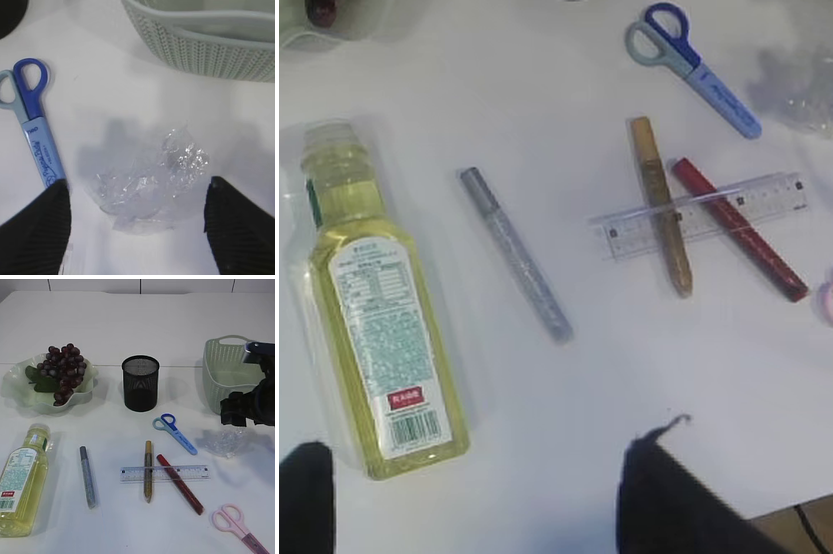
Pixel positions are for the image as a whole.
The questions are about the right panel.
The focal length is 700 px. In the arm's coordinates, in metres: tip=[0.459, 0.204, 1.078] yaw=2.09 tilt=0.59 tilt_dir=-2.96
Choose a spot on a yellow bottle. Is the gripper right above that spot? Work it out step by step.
Yellow bottle: pixel (377, 336)
Spot straight below the gripper: (365, 453)
Offset right in the picture ≈ 0.003 m
Offset up in the picture ≈ 0.060 m
Picture right, in the arm's axes = (cos(yaw), sin(yaw)) = (cos(2.09), sin(2.09)) = (-0.496, 0.868)
Picture up, in the arm's axes = (-sin(yaw), cos(yaw)) = (-0.868, -0.496)
Move = offset right × picture right + offset up × picture up = 0.003 × (-0.496, 0.868) + 0.060 × (-0.868, -0.496) = (-0.054, -0.027) m
Goal = tip + move = (0.459, 0.204) + (-0.054, -0.027) = (0.405, 0.177) m
Distance to move = √((-0.054)² + (-0.027)²) = 0.060 m
Lined up (within 0.02 m)? 0.060 ≥ 0.02, so no
